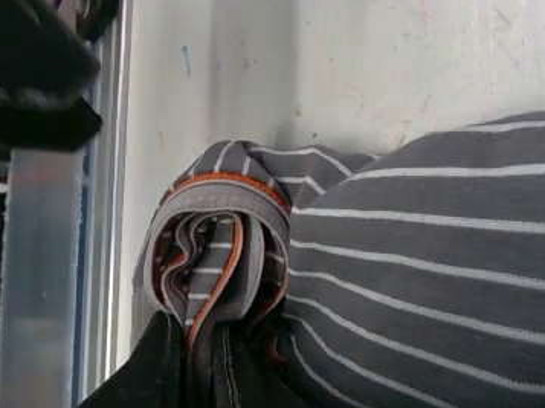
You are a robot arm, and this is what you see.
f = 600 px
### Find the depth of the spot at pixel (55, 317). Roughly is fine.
~40 cm

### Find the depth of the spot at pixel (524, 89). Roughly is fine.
~10 cm

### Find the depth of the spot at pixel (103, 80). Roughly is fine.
~34 cm

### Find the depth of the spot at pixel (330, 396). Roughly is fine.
~11 cm

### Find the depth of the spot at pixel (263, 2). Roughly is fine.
~18 cm

